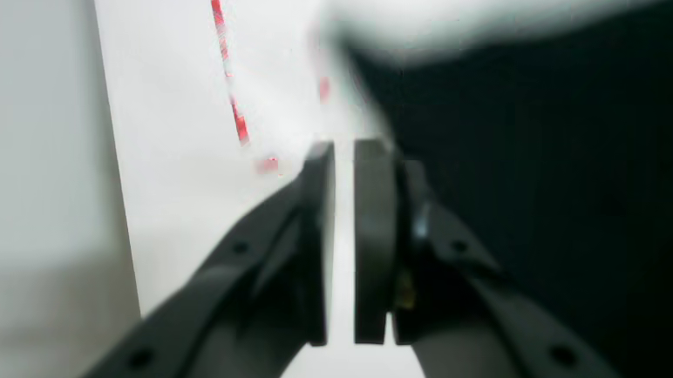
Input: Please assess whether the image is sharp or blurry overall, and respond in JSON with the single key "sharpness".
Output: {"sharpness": "blurry"}
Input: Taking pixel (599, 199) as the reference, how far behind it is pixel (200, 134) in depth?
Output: Roughly 16.1 cm
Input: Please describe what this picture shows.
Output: The picture shows a blurry close view of two dark gripper jaws over a white surface with red marks, with a large dark item on the right.
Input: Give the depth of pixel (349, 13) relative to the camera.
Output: Roughly 32.1 cm
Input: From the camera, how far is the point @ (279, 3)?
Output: Roughly 35.6 cm
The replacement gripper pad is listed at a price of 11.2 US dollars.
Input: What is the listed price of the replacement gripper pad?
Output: The listed price of the replacement gripper pad is 11.2 US dollars.
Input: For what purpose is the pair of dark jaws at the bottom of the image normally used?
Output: Such jaws are normally used to grasp and hold objects.
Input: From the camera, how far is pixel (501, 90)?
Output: Roughly 25.8 cm
